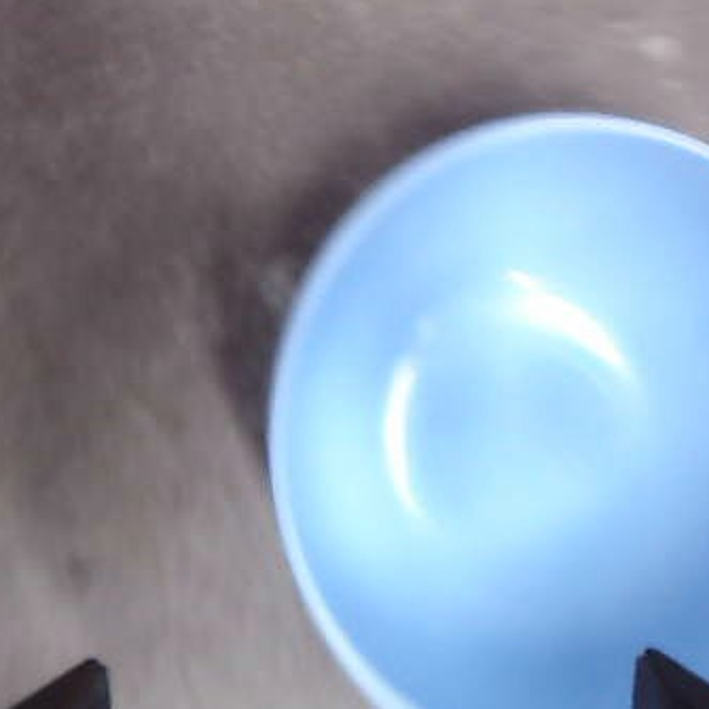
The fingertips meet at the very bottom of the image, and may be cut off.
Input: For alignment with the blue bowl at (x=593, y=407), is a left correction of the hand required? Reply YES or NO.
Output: NO
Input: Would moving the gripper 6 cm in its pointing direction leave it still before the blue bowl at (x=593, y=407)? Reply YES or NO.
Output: YES
